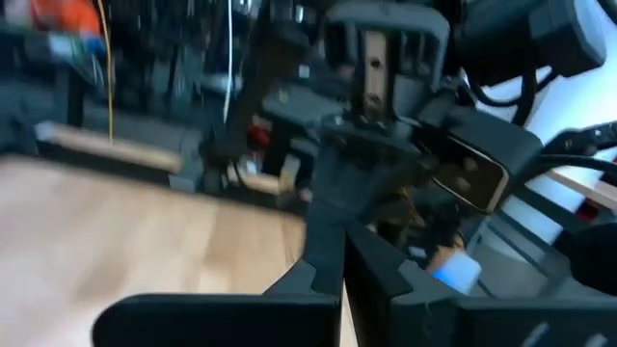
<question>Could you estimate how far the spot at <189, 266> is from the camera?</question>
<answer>18.8 in.</answer>
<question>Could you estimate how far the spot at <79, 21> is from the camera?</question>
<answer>83.1 in.</answer>
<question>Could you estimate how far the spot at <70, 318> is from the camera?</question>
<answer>13.8 in.</answer>
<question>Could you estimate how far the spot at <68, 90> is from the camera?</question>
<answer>76.4 in.</answer>
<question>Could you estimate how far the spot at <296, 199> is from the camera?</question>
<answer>29.9 in.</answer>
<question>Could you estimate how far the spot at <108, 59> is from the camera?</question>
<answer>82.7 in.</answer>
